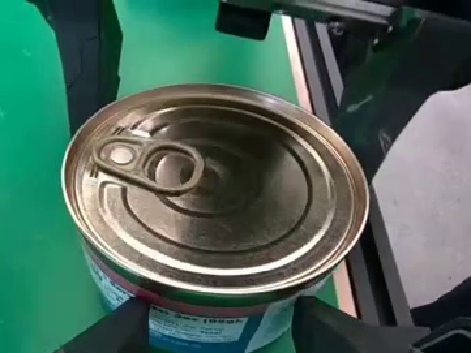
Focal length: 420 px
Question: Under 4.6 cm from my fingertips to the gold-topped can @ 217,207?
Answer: yep

